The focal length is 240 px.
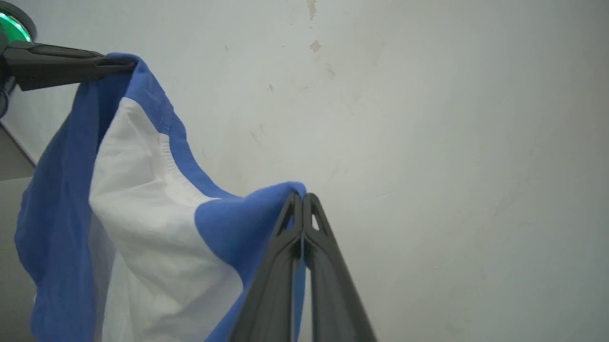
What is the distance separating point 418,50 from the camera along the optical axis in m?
0.306

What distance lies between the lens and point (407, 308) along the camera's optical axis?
374 mm

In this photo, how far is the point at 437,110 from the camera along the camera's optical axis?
1.010 feet

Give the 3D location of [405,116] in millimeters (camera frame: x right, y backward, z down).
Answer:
(143, -326, -75)

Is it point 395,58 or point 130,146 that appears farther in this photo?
point 395,58

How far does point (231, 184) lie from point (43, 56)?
35.6 centimetres

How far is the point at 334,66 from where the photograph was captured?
0.357 metres

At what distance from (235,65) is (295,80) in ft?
0.395

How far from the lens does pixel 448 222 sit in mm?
316

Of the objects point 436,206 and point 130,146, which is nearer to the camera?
point 130,146

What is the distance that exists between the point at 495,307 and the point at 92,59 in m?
0.525

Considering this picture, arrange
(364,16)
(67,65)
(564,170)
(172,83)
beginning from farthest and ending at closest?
1. (172,83)
2. (364,16)
3. (564,170)
4. (67,65)

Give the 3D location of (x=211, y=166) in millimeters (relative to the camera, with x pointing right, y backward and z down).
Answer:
(-193, -503, -9)

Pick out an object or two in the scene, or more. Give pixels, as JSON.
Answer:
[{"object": "garment", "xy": [143, 214]}]

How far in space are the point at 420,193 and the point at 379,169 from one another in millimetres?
64

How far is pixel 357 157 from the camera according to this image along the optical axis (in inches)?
14.13

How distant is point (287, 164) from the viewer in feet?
1.353

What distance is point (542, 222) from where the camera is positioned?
0.270 metres
